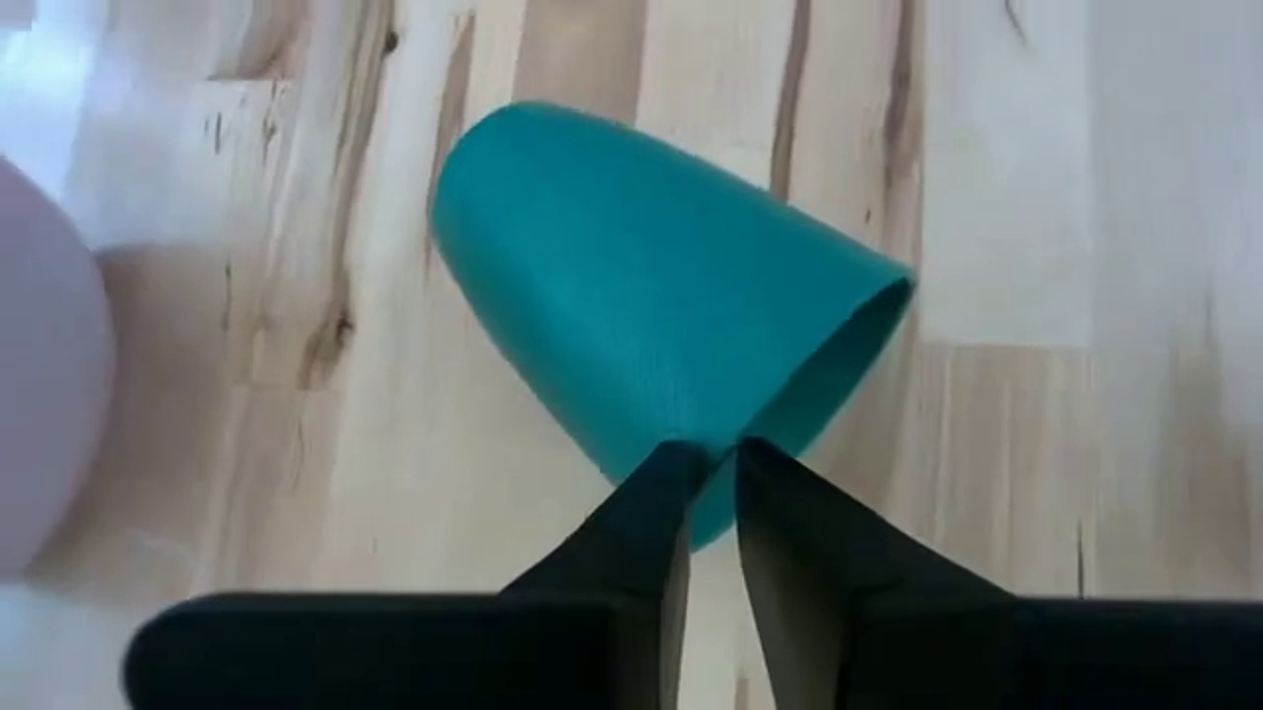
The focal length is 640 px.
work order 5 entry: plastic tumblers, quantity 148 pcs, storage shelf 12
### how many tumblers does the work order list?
the work order lists 148 pcs of plastic tumblers.

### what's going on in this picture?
a black gripper's fingertips are at the rim of a teal cup lying on its side on a light wooden surface, with part of a pale pinkish rounded object at the left edge.

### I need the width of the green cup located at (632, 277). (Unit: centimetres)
That'd be about 6.5 centimeters.

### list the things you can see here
teal cup, black gripper fingers, pale pinkish rounded object, wooden surface

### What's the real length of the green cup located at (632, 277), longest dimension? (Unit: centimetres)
Probably 11.2 centimeters.

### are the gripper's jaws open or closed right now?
nearly closed

